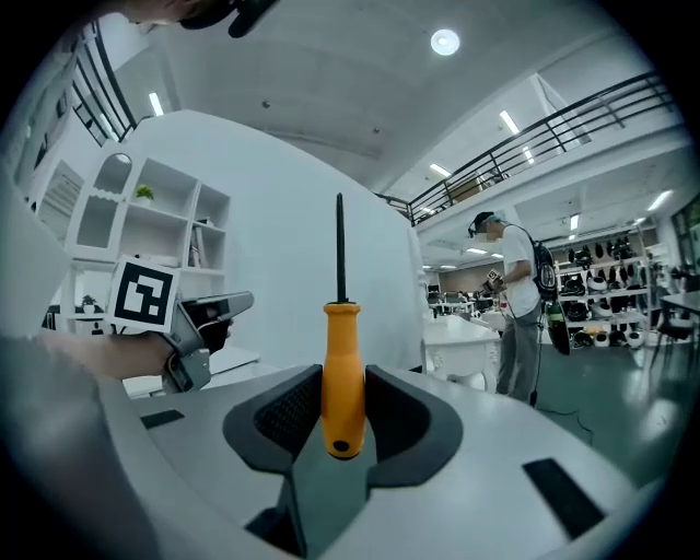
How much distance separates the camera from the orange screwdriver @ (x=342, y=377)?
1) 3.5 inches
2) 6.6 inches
1
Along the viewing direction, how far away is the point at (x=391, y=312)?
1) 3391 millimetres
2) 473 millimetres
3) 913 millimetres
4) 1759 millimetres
4
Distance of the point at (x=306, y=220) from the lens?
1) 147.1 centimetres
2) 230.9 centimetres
1
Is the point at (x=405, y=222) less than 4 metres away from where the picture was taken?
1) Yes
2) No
1
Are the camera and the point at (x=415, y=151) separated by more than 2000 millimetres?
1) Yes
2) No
1
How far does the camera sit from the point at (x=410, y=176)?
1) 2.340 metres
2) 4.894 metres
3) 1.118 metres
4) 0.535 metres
2
